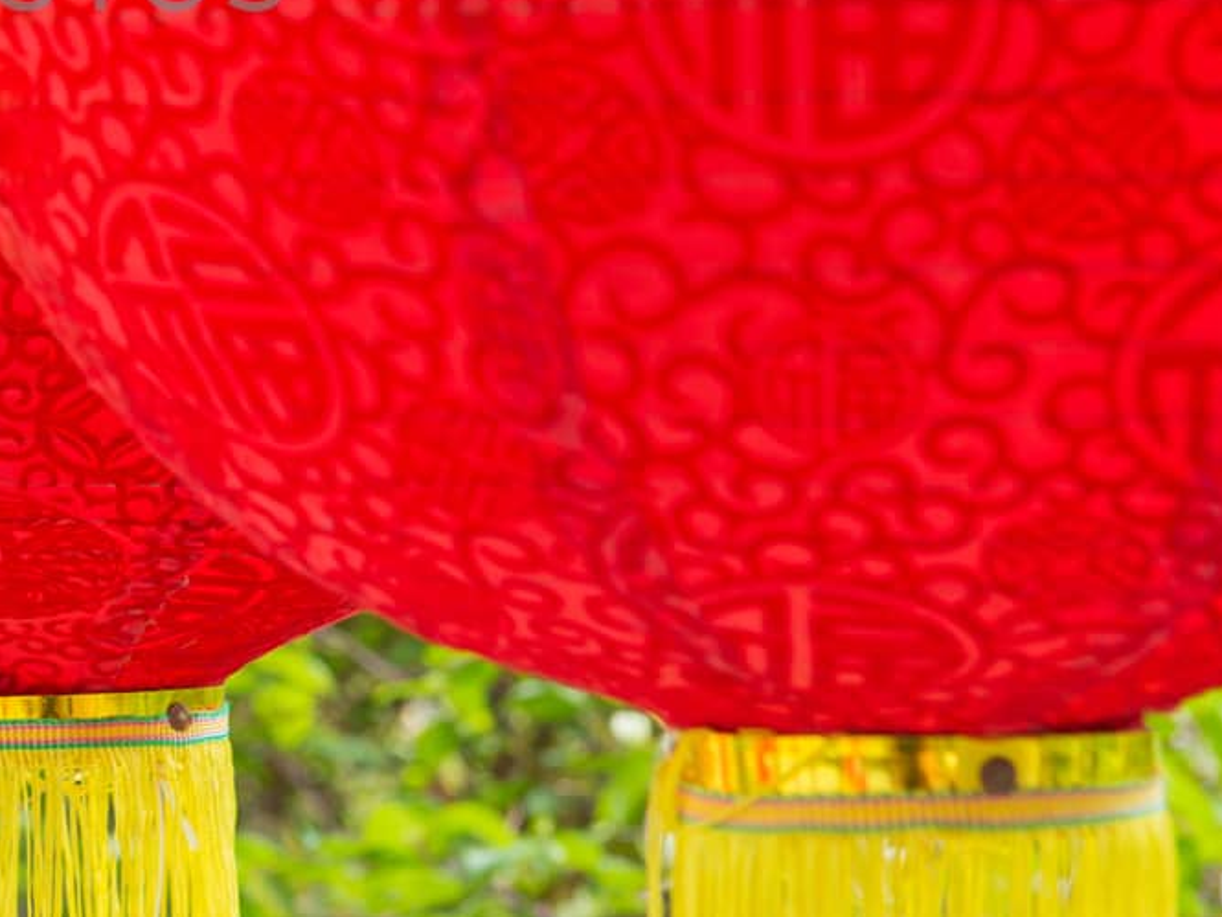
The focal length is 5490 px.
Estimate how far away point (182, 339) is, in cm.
101.5
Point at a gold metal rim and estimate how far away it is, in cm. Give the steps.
Position in the image: (910, 763)
Endpoints: (675, 763), (1153, 763)
Size in the image = 1153 - 675 = 478 px
Real size ~ 9.0 cm
Depth = focal length * real size / size in the image = 5490 * 9.0 / 478 = 103.4 cm
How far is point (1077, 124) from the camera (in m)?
0.948
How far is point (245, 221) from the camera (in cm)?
99.1
